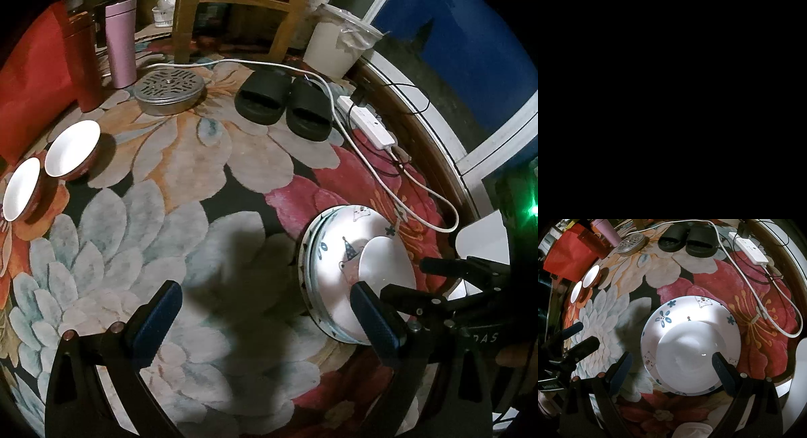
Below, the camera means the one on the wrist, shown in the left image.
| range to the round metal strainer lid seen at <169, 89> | 29 cm |
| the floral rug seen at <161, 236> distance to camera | 23 cm |
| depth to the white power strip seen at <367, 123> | 44 cm |
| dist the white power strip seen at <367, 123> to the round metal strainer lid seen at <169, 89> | 46 cm |
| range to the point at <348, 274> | 25 cm |
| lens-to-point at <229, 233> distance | 26 cm |
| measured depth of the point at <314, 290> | 21 cm |
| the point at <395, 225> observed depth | 36 cm |
